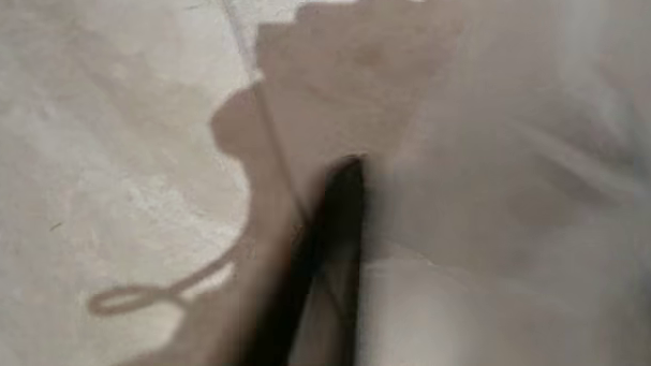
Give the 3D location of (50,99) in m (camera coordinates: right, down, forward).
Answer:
(-0.176, -0.053, 0.475)

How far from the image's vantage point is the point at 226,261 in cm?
46.3

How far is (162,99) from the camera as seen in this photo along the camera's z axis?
46.4 centimetres

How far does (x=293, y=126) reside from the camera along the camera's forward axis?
453 millimetres

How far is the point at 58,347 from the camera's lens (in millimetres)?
485

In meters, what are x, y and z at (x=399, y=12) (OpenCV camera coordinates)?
(0.045, -0.107, 0.438)

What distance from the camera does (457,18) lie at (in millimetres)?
431

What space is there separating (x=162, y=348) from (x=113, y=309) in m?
0.041

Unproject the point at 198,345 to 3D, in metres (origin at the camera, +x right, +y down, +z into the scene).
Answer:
(-0.084, 0.107, 0.470)

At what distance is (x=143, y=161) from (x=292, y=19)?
0.133m

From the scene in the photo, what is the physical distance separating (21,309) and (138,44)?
0.192m

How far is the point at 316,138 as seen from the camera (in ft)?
1.476

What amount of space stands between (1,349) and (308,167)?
0.789 ft

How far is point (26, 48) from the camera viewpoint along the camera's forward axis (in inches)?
18.70

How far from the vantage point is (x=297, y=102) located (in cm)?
45.2

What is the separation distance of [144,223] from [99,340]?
0.279 ft

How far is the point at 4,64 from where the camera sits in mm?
478
